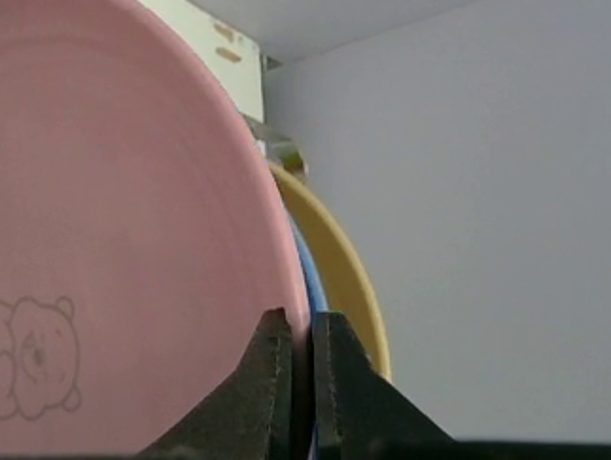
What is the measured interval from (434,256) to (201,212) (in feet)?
1.400

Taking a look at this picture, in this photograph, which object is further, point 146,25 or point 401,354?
point 401,354

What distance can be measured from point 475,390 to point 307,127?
0.260m

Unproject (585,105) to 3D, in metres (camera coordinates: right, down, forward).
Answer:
(0.204, -0.091, 0.537)

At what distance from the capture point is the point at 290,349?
0.119m

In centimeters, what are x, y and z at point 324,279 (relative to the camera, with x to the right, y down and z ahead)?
(0.7, 1.7, 26.4)

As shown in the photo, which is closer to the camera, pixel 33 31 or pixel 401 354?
pixel 33 31

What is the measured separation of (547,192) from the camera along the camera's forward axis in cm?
54.1

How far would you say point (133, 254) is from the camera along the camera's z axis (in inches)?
7.08

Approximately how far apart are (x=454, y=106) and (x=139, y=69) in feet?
1.464

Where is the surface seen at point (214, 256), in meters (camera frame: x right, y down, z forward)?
(-0.020, 0.006, 0.167)

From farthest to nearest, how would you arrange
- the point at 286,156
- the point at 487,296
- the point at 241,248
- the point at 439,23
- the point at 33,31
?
the point at 439,23
the point at 487,296
the point at 286,156
the point at 33,31
the point at 241,248

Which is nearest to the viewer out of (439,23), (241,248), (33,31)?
(241,248)

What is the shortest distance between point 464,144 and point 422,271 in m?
0.104

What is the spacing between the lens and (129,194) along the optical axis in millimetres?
179

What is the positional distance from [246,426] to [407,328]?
0.500m

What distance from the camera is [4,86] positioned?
0.625 ft

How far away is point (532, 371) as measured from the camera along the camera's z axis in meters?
0.529

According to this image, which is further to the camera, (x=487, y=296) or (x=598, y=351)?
(x=487, y=296)

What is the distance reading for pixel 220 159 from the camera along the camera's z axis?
0.160m

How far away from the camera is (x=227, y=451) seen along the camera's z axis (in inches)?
3.09

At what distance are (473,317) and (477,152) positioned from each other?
0.412 ft

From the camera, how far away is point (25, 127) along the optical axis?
191 millimetres
